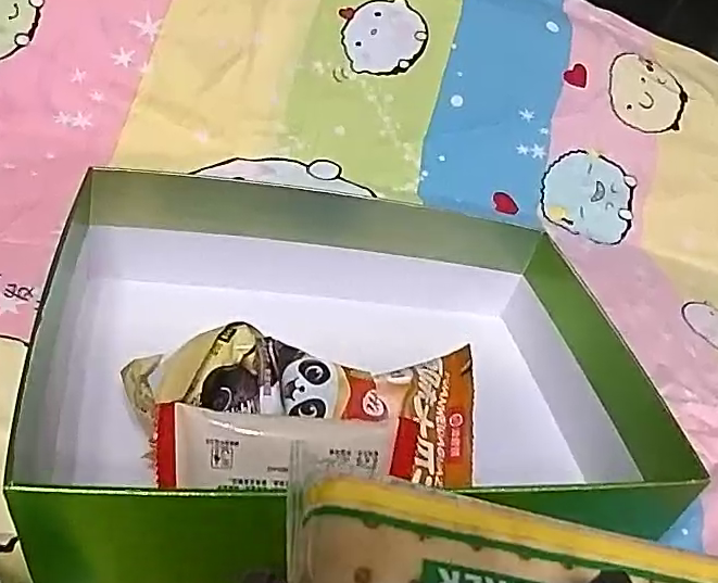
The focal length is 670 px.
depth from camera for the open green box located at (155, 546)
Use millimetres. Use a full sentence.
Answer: The open green box located at (155, 546) sits 192 millimetres from the camera.
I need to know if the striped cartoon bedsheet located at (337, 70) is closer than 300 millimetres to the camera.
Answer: No.
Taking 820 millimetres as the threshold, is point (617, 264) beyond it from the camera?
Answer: No.
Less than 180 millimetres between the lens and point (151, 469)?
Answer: No.
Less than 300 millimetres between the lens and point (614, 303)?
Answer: No.
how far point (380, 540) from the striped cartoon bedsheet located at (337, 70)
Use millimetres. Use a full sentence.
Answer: From point (380, 540) to the striped cartoon bedsheet located at (337, 70) it is 484 millimetres.
